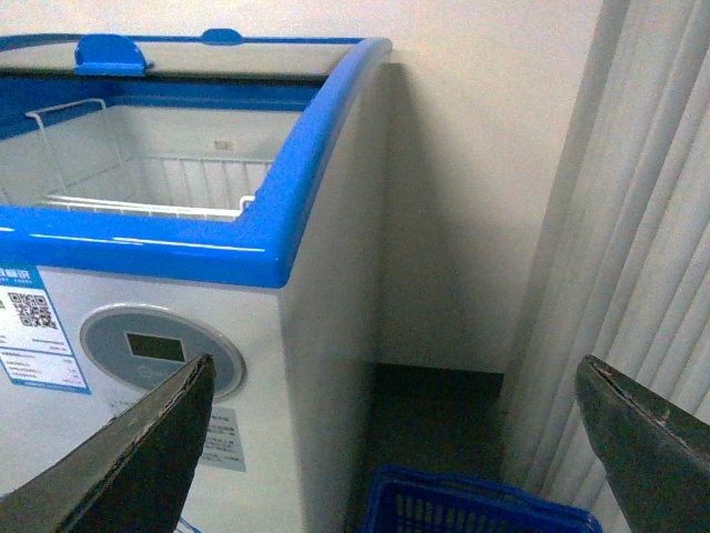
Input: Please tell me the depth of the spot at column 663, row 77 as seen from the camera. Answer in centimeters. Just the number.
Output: 47.2
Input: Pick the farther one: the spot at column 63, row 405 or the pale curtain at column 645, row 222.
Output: pale curtain at column 645, row 222
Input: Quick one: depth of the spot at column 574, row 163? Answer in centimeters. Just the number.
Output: 72.8
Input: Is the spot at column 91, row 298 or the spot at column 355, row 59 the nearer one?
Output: spot at column 91, row 298
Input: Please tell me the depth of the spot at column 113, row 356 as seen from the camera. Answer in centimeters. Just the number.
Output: 31.8
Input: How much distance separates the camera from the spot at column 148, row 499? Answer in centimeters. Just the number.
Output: 7.3
